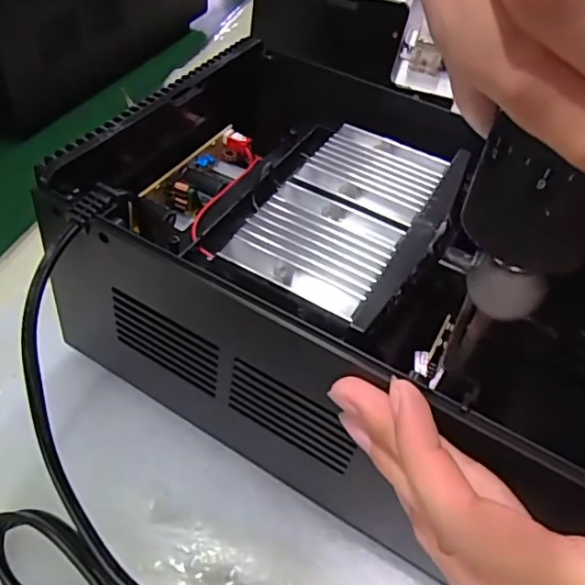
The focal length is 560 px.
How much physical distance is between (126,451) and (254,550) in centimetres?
8.2

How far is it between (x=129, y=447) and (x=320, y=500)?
0.10m

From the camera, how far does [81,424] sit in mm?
302

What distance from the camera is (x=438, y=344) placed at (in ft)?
0.98

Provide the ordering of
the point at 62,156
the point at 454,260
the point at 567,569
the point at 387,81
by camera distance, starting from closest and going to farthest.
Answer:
the point at 567,569 → the point at 62,156 → the point at 454,260 → the point at 387,81

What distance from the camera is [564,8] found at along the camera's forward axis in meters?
0.09

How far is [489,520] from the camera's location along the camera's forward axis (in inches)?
6.49

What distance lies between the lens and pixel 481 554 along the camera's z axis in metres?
0.16

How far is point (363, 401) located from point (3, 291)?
26.1 cm

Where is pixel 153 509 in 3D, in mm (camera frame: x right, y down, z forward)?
(-70, 108, 284)

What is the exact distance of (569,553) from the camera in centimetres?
15.8

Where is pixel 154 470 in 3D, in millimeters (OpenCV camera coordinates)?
(-73, 93, 297)

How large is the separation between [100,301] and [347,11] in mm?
300

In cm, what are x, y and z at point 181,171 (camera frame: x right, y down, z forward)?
(-6.4, -6.9, 31.1)

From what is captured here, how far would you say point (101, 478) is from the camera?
0.942 feet

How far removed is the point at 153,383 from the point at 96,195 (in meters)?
0.11

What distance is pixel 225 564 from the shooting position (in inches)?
10.84

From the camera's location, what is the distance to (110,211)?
0.23 metres

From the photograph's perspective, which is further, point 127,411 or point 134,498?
point 127,411

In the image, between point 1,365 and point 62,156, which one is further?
point 1,365

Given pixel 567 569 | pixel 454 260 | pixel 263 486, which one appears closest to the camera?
pixel 567 569

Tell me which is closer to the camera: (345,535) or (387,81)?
(345,535)

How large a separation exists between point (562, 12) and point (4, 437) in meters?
0.30
